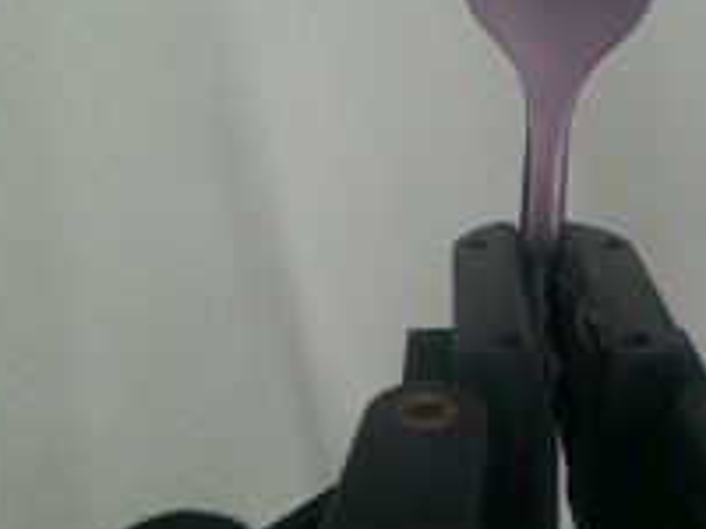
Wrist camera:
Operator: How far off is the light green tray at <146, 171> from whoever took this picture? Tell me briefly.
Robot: The z-distance from the camera to the light green tray at <146, 171> is 208 mm.
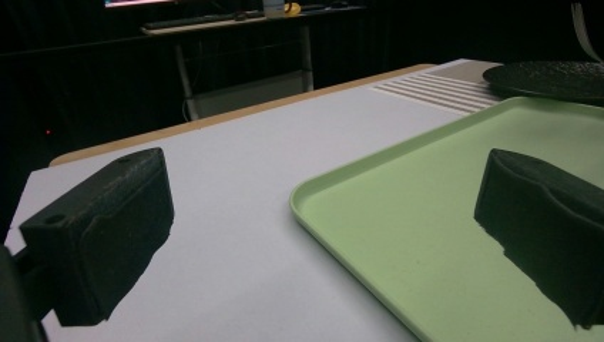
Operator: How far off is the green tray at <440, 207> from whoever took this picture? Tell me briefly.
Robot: The z-distance from the camera to the green tray at <440, 207> is 246 mm.
